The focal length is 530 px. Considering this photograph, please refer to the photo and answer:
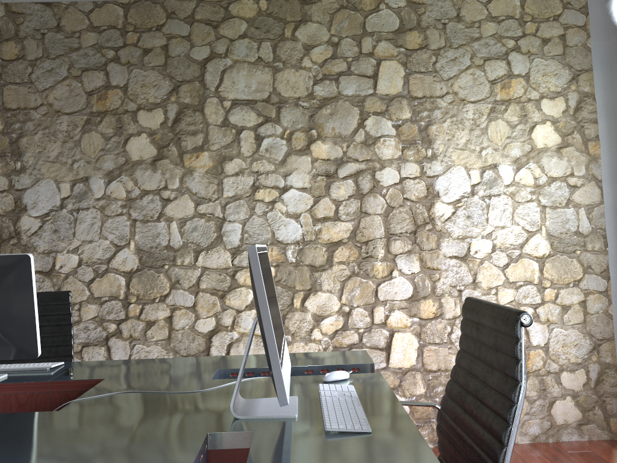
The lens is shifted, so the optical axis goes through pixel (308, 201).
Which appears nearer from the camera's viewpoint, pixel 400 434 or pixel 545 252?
pixel 400 434

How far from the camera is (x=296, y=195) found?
10.7ft

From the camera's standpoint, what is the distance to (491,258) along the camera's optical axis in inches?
128

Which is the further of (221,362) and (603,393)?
(603,393)

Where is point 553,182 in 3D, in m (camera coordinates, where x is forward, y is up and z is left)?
(3.30, 0.12, -1.52)

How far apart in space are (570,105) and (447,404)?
7.84ft

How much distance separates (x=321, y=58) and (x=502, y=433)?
99.7 inches

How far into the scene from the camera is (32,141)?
10.7ft

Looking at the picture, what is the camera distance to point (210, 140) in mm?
3276

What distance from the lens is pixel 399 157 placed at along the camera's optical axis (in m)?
3.29

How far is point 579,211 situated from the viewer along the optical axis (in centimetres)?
329

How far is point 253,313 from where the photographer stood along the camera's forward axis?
3190 mm

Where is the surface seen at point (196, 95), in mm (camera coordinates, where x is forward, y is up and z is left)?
(3302, 656, 696)

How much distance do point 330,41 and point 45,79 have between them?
178 centimetres

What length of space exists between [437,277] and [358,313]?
1.74ft

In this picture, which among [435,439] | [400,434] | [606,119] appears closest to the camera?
[400,434]

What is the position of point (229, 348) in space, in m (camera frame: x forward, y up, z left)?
(3.17, -0.87, 0.47)

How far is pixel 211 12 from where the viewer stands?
132 inches

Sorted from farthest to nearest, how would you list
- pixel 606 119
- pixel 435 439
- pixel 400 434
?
1. pixel 606 119
2. pixel 435 439
3. pixel 400 434

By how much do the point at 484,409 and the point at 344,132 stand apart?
2109 mm

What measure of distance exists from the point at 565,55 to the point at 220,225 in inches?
94.9

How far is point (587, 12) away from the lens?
11.2 ft

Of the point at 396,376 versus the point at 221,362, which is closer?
the point at 221,362
